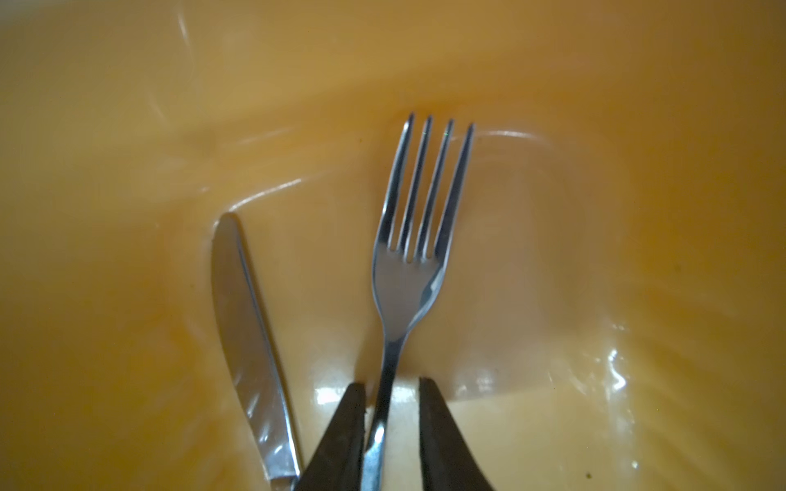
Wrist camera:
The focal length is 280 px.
[request] Tell me the along-axis distance from the gripper's tips to the fork seen at (405, 282).
[reply] 9 millimeters.
[request] What's the lateral misalignment of the knife seen at (249, 353) relative to the jaws?
A: left: 49 millimeters
B: right: 49 millimeters
[reply] A
[request] How far is the knife seen at (249, 353) from me, looking through this camera?
A: 195 millimeters
B: 99 millimeters
[reply] B
[request] Give me the side offset to the fork seen at (405, 282), measured from the fingertips.
[reply] Right: 6 millimeters.
